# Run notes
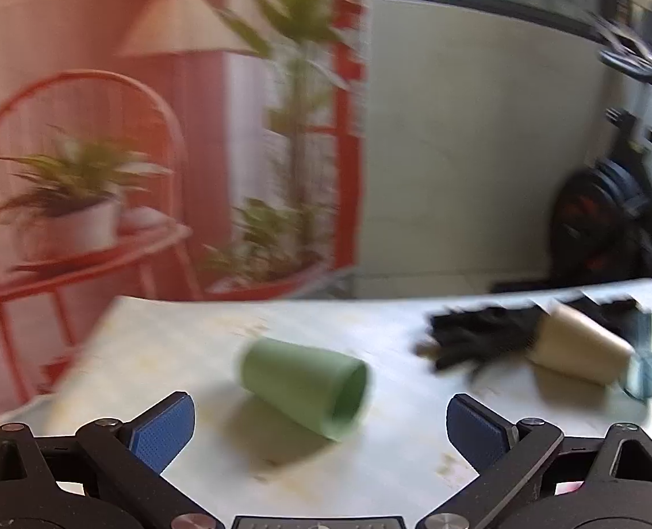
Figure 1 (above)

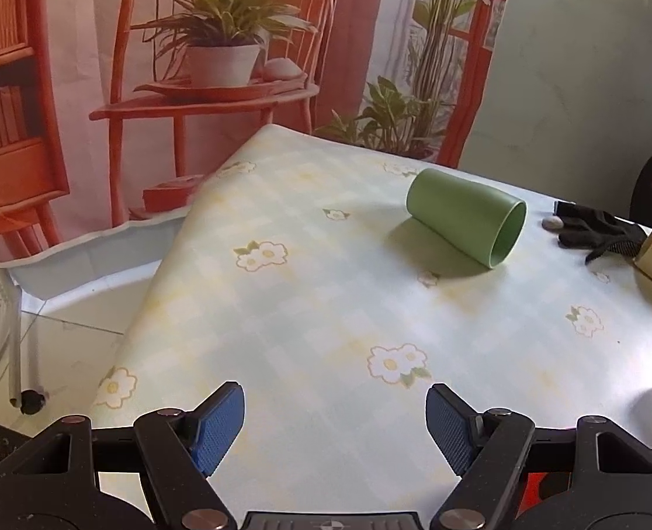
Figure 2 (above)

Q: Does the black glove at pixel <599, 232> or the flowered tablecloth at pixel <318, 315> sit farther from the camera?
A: the black glove
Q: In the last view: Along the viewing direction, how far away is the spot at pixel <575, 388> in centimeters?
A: 29.6 centimetres
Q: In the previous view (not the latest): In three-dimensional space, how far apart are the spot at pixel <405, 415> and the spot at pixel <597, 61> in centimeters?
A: 159.2 centimetres
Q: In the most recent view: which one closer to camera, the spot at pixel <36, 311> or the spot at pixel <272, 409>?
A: the spot at pixel <272, 409>
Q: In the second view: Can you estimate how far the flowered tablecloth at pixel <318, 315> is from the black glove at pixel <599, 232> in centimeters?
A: 39.3 centimetres
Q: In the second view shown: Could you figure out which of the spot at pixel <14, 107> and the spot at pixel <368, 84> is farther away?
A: the spot at pixel <368, 84>
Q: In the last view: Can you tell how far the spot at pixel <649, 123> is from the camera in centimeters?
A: 124.9 centimetres
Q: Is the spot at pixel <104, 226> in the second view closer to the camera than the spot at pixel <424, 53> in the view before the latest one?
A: yes
